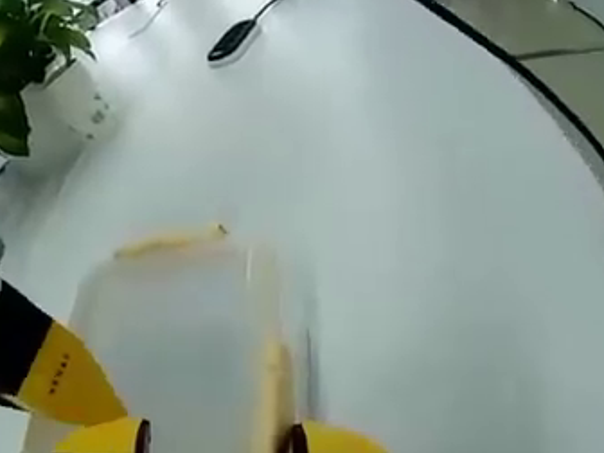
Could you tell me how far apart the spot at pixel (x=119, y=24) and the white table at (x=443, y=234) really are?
1.383 meters

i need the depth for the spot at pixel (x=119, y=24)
1.130 meters

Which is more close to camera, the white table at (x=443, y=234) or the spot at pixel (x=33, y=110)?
the white table at (x=443, y=234)

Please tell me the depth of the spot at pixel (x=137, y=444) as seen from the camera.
0.077 meters

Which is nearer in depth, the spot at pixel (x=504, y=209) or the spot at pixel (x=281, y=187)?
the spot at pixel (x=504, y=209)

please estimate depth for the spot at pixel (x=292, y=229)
0.253 meters

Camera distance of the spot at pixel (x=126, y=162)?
0.389 meters

